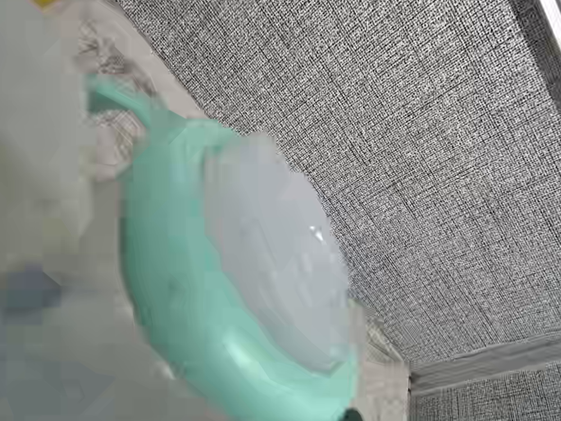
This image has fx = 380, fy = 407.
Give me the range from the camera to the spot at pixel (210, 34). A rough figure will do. 58 cm
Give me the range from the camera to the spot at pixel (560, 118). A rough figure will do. 48 cm
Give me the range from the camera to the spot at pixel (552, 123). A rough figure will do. 49 cm
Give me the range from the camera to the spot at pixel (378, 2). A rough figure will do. 50 cm
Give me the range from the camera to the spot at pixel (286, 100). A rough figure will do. 59 cm
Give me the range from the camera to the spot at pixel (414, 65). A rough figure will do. 52 cm
